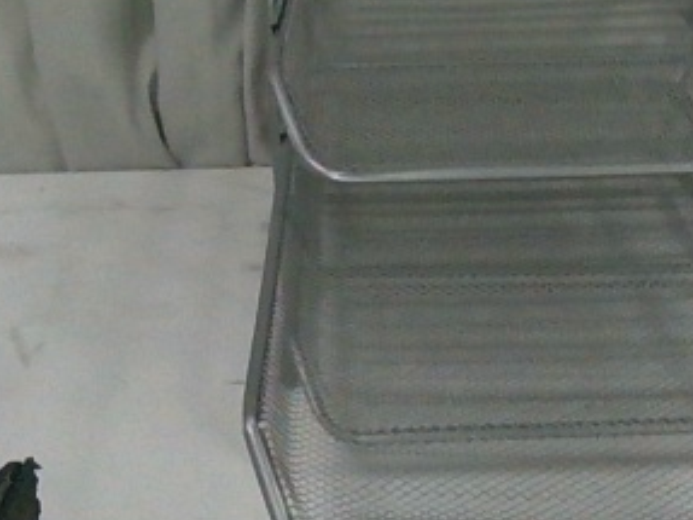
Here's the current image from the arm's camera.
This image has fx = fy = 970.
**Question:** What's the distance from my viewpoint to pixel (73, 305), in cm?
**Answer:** approximately 60.7cm

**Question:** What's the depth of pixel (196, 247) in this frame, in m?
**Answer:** approximately 0.661m

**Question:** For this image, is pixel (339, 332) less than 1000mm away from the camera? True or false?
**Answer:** true

